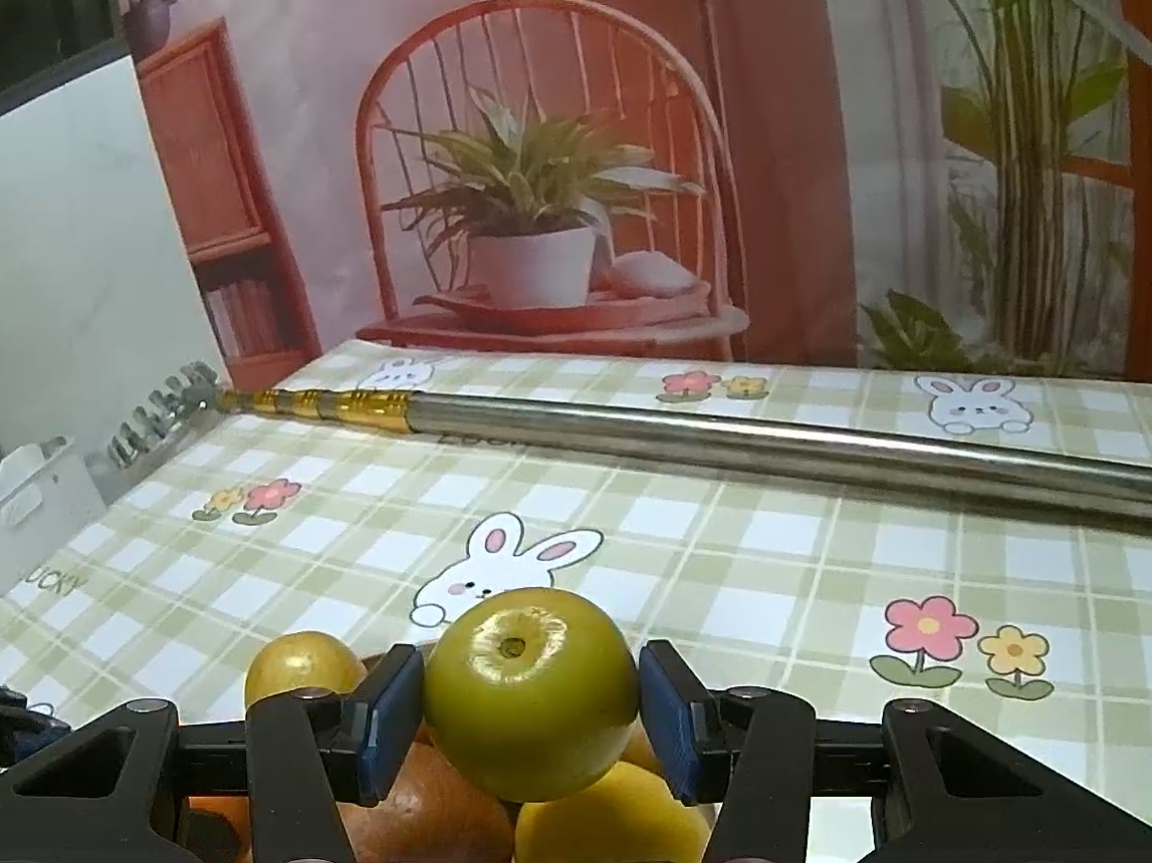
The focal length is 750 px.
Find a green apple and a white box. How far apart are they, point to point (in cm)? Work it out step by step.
Green apple: pixel (531, 690), depth ~ 12.0 cm
White box: pixel (14, 505), depth ~ 106.8 cm
Offset across the image ~ 90.1 cm
Depth offset = 106.8 - 12.0 = 94.8 cm
Distance = sqrt(offset across the image**2 + depth offset**2) = sqrt(90.1**2 + 94.8**2) = 130.8 cm
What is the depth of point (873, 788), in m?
0.084
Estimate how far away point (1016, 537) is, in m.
0.317
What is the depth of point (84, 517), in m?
1.165
